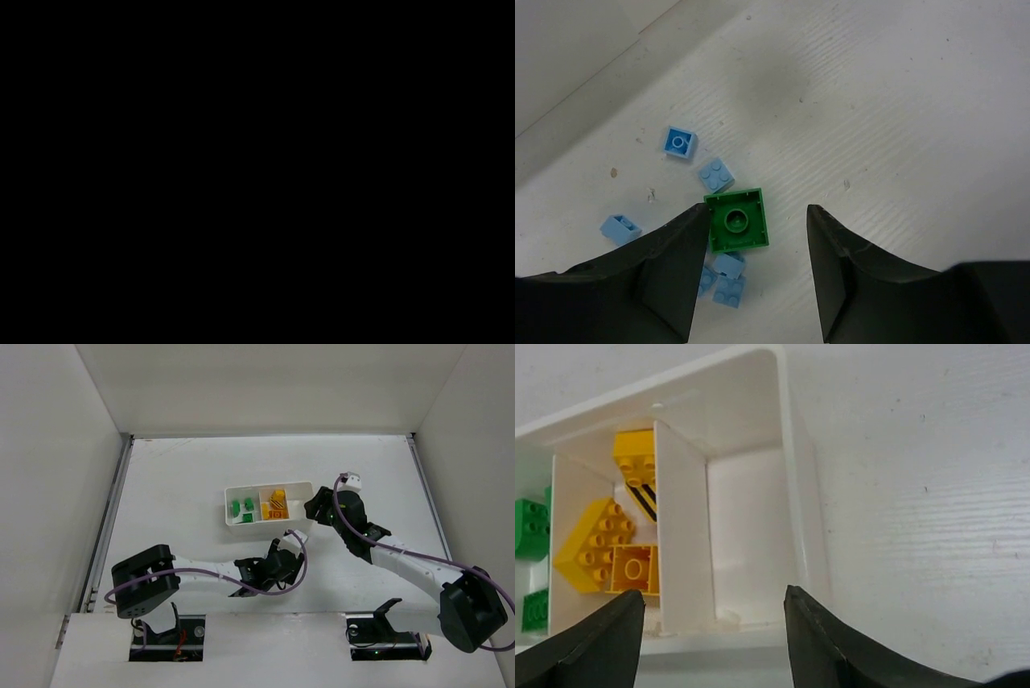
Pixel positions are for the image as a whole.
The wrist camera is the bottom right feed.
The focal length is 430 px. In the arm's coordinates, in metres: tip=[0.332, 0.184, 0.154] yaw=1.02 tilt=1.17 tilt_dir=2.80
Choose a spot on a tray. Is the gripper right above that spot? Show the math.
Tray: pixel (797, 441)
Where the gripper would land: (816, 619)
Gap right in the image ≈ 0.019 m, after correcting for the viewing angle (in raw pixels, the point is left of the landing spot)
Gap up in the image ≈ 0.076 m
Image right, in the arm's axes = (cos(yaw), sin(yaw)) = (cos(1.02), sin(1.02)) = (0.523, 0.852)
Image up, in the arm's axes = (-sin(yaw), cos(yaw)) = (-0.852, 0.523)
Move = gap right × image right + gap up × image up = 0.019 × (0.523, 0.852) + 0.076 × (-0.852, 0.523) = (-0.055, 0.056) m
New position = tip + move = (0.332, 0.184) + (-0.055, 0.056) = (0.277, 0.240) m
Distance to move = √((-0.055)² + 0.056²) = 0.078 m
Lined up (within 0.02 m)? 0.078 ≥ 0.02, so no
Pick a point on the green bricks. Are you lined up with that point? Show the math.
Green bricks: pixel (526, 526)
Where the gripper would land: (816, 619)
Gap right in the image ≈ -0.225 m
Gap up in the image ≈ 0.080 m
Image right, in the arm's axes = (cos(yaw), sin(yaw)) = (cos(1.02), sin(1.02)) = (0.523, 0.852)
Image up, in the arm's axes = (-sin(yaw), cos(yaw)) = (-0.852, 0.523)
Move = gap right × image right + gap up × image up = -0.225 × (0.523, 0.852) + 0.080 × (-0.852, 0.523) = (-0.186, -0.150) m
New position = tip + move = (0.332, 0.184) + (-0.186, -0.150) = (0.146, 0.034) m
Distance to move = √((-0.186)² + (-0.150)²) = 0.239 m
Lined up (within 0.02 m)? 0.239 ≥ 0.02, so no
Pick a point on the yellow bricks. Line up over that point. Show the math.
Yellow bricks: pixel (602, 549)
Where the gripper would land: (816, 619)
Gap right in the image ≈ -0.132 m
Gap up in the image ≈ 0.049 m
Image right, in the arm's axes = (cos(yaw), sin(yaw)) = (cos(1.02), sin(1.02)) = (0.523, 0.852)
Image up, in the arm's axes = (-sin(yaw), cos(yaw)) = (-0.852, 0.523)
Move = gap right × image right + gap up × image up = -0.132 × (0.523, 0.852) + 0.049 × (-0.852, 0.523) = (-0.111, -0.087) m
New position = tip + move = (0.332, 0.184) + (-0.111, -0.087) = (0.221, 0.097) m
Distance to move = √((-0.111)² + (-0.087)²) = 0.141 m
Already lined up (within 0.02 m)? 0.141 ≥ 0.02, so no
